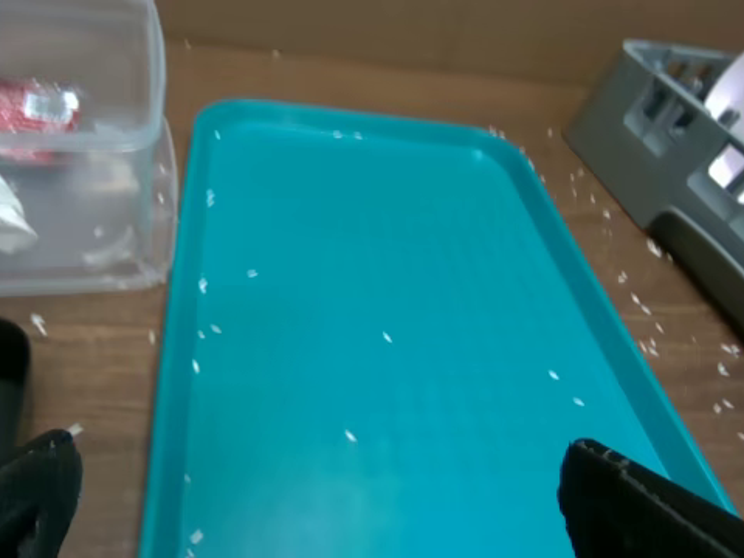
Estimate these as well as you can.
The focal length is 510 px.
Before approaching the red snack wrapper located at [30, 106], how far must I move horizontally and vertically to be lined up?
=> 20.5 cm to the left and 2.8 cm up, roughly.
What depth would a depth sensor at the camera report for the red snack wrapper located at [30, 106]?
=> It's 35.0 cm away.
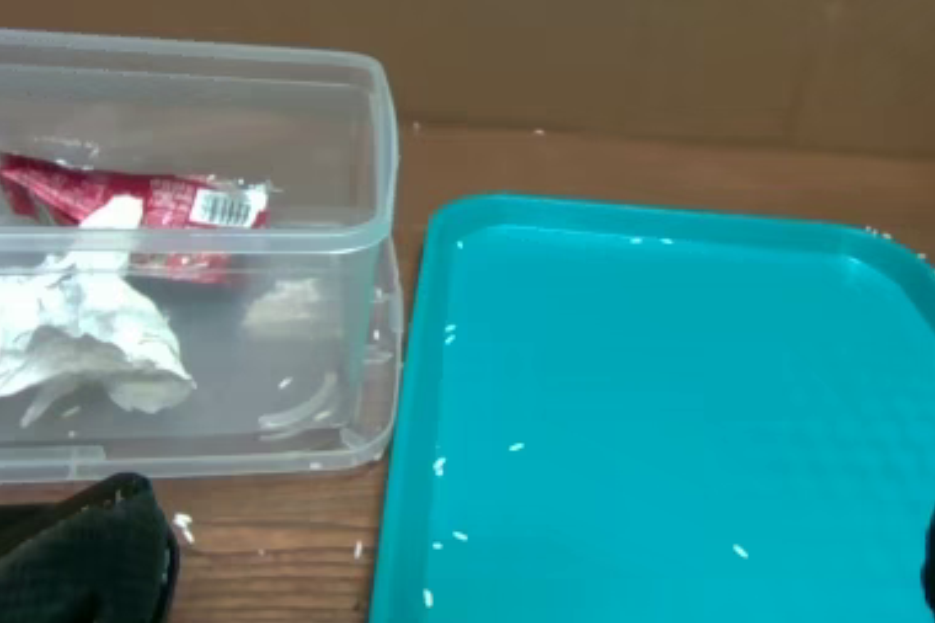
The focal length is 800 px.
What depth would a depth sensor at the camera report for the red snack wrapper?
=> It's 37.8 cm away.
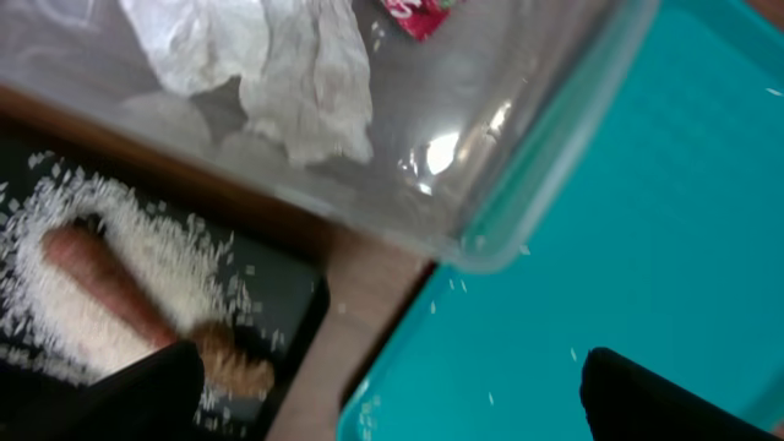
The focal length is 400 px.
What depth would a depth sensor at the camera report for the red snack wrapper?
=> It's 22.3 cm away.
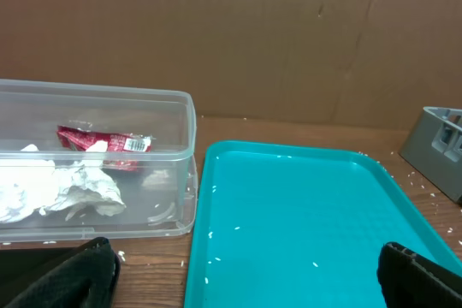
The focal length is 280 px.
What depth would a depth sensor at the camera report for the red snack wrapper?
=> It's 37.9 cm away.
